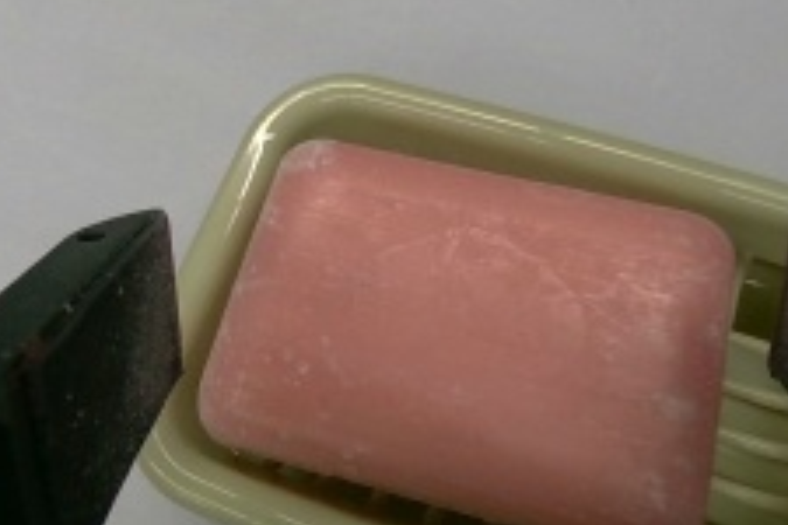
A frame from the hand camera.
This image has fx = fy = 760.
the soap bar at [471, 337] width (real)	0.05 metres.
the soap bar at [471, 337] major axis length	0.08 metres.
viewer distance to the soap bar at [471, 337]	0.11 metres.
